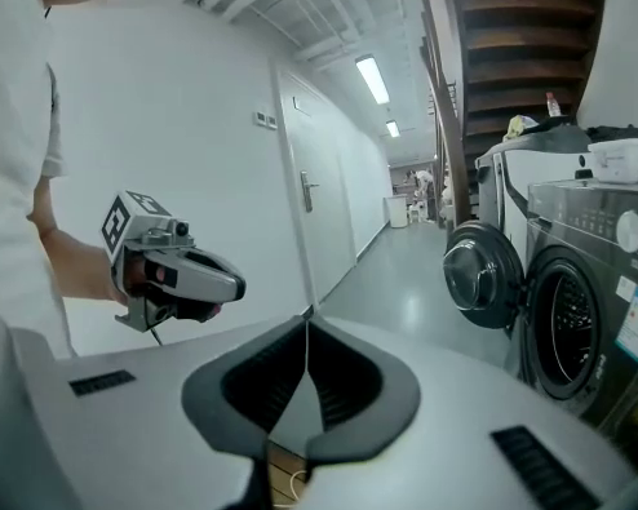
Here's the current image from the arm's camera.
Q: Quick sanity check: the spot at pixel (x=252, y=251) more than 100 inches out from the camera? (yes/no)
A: No
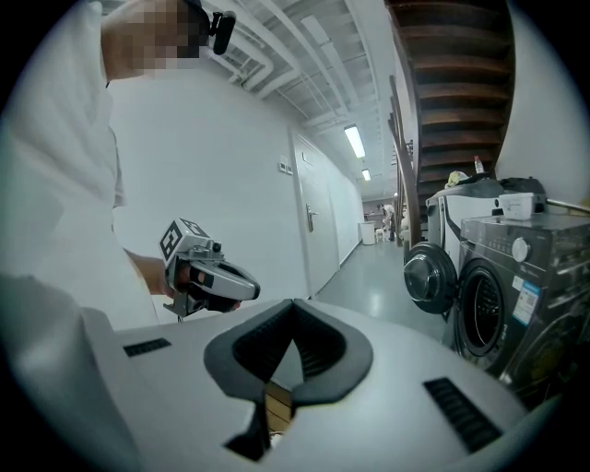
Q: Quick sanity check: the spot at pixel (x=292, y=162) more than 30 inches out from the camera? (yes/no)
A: Yes
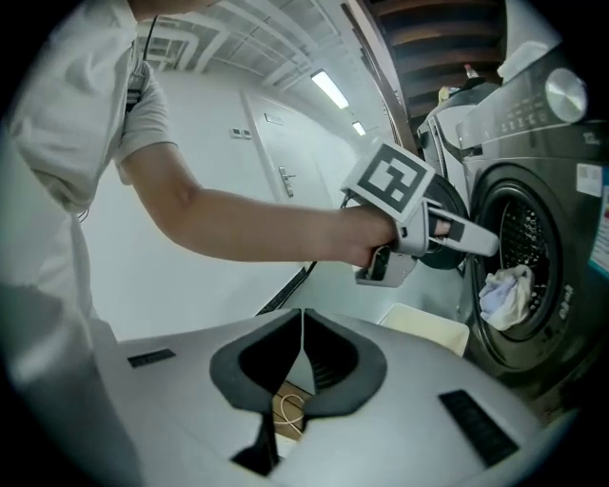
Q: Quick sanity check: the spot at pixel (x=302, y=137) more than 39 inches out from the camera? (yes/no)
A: Yes
